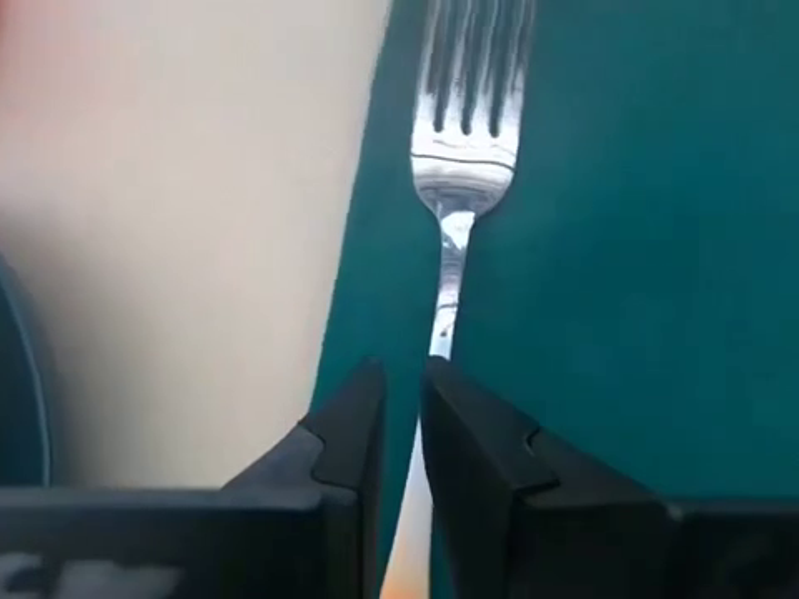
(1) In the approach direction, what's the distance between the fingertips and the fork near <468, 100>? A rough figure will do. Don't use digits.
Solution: Forty-eight millimetres.
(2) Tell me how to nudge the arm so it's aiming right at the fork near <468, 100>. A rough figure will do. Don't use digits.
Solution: Right by nineteen millimetres, up by fifty-four millimetres.
